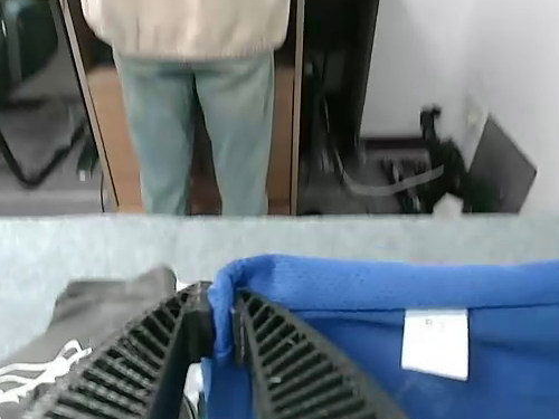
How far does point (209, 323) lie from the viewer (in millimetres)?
122

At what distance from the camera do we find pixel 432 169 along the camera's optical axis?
188.8 centimetres

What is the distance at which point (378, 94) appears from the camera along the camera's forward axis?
1935 millimetres

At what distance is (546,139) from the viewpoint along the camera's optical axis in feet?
4.23

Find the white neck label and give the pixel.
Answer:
[436, 342]

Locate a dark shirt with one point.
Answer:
(38, 359)

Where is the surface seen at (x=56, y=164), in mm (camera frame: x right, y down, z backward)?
(-894, -179, -1981)

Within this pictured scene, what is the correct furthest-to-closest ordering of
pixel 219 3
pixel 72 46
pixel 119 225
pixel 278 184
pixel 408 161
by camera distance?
pixel 408 161, pixel 278 184, pixel 72 46, pixel 219 3, pixel 119 225

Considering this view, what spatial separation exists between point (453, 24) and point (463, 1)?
0.07 meters

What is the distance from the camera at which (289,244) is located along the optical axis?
617 millimetres

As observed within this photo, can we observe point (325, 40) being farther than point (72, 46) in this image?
Yes

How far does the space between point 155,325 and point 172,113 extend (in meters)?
1.02

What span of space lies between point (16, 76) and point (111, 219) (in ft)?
4.09

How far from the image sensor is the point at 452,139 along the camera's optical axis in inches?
72.86

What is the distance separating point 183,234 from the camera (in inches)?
24.65

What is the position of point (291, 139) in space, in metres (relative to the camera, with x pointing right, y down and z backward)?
(0.031, -0.186, -1.346)

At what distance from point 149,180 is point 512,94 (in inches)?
39.44

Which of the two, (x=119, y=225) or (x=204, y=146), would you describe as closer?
(x=119, y=225)

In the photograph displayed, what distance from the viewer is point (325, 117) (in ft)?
6.58
